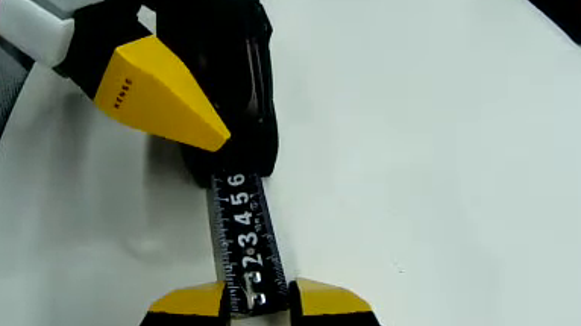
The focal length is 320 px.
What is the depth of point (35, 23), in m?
0.09
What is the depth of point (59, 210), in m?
0.15
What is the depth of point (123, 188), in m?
0.16
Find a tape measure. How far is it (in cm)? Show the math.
Location: (243, 232)
Endpoints: (216, 250), (275, 236)
Span in the image = √((275 − 216)² + (250 − 236)²) = 61 px
Physical span ≈ 2.4 cm
Depth = focal length × physical span / span in the image = 320 × 2.4 / 61 = 12.6 cm
